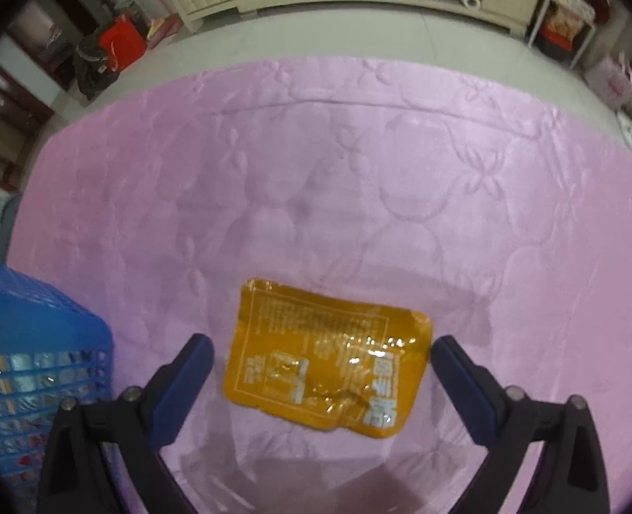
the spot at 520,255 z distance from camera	10.1 cm.
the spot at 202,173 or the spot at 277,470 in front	The spot at 277,470.
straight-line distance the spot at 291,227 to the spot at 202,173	6.6 cm.
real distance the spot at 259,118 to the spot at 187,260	9.0 cm.
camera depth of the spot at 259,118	13.9 cm.
